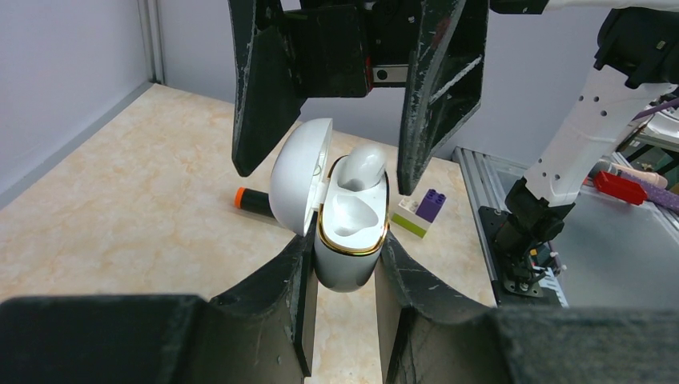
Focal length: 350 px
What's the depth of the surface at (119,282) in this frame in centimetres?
Roughly 41.5 centimeters from the viewpoint.
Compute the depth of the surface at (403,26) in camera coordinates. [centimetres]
I'd say 17.8 centimeters.
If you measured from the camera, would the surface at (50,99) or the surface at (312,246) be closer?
The surface at (312,246) is closer.
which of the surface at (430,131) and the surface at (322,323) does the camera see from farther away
My answer is the surface at (322,323).
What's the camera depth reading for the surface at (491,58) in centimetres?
The camera is 71.8 centimeters from the surface at (491,58).
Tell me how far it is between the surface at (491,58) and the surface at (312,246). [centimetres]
Roughly 74.1 centimeters.
